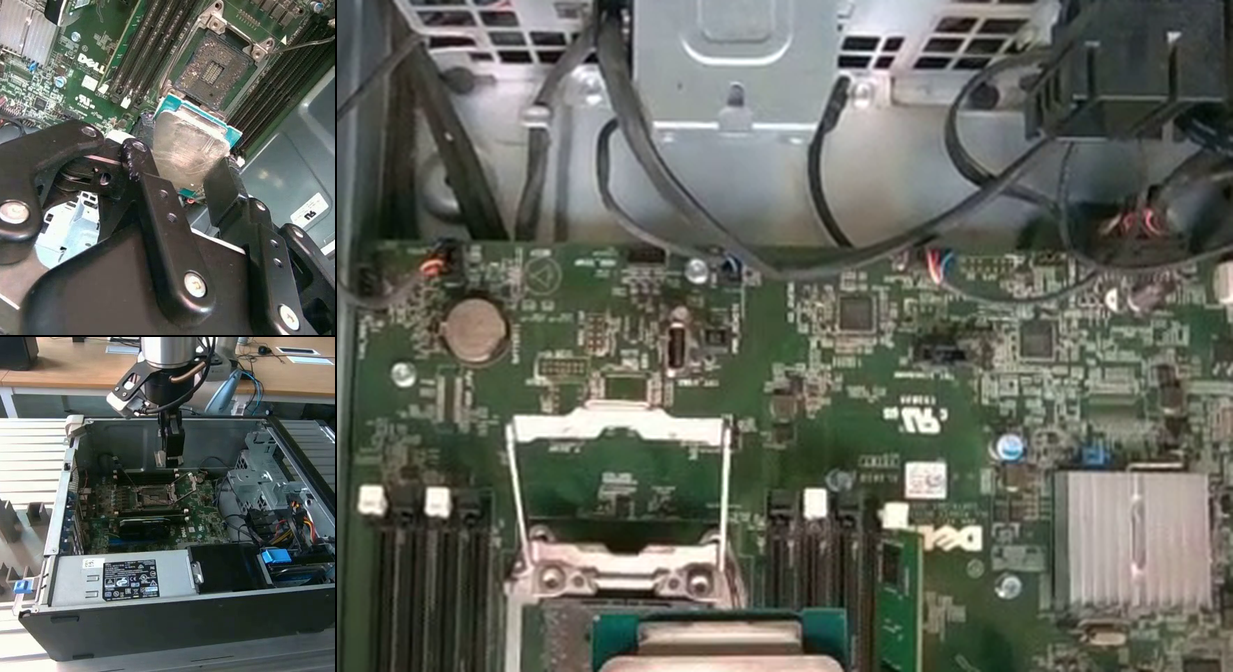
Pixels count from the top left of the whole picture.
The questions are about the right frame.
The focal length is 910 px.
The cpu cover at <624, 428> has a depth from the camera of twenty-nine centimetres.
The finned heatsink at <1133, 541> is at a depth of twenty-eight centimetres.
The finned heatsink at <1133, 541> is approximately five centimetres in width.
